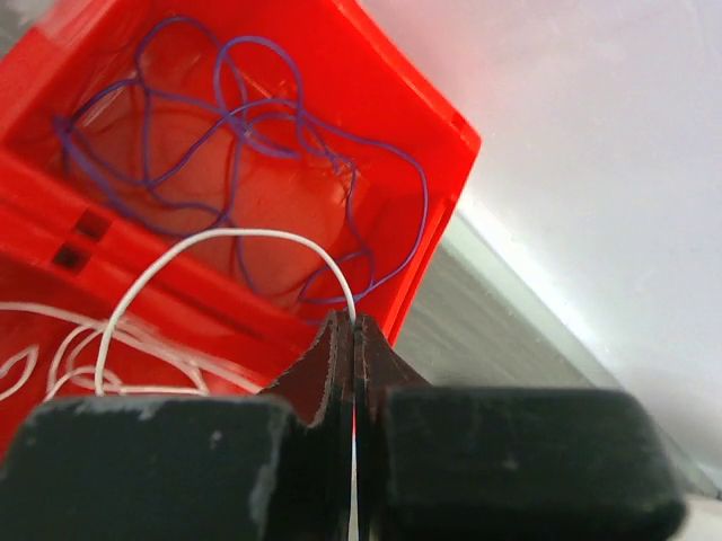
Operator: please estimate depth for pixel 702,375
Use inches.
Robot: About 14.0 in from the camera.
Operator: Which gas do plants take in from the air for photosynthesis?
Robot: Carbon dioxide
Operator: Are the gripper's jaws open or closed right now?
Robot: Closed
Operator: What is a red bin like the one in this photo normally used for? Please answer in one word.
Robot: Storage
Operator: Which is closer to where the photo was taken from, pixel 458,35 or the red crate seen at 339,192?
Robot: Pixel 458,35, I think.
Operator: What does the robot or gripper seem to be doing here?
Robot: It seems to be picking up or sorting a white cord at the red bins.
